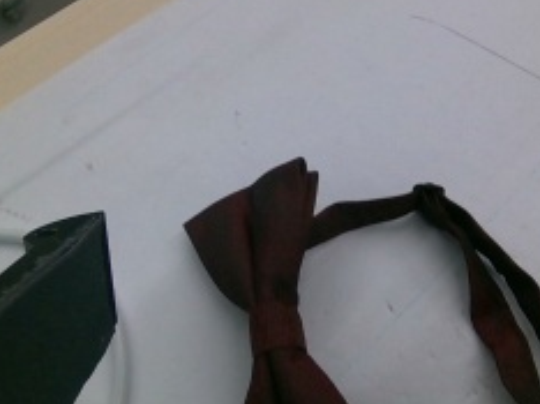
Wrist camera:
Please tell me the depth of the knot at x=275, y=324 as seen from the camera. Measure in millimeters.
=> Depth: 157 millimeters.
